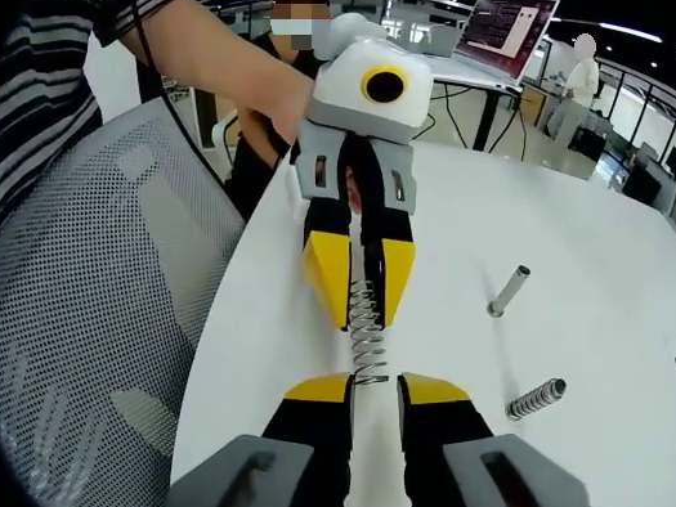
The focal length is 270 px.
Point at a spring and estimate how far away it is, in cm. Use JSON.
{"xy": [365, 333], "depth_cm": 13.2}
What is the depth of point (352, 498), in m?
0.122
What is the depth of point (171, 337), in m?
0.180
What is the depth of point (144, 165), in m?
0.163
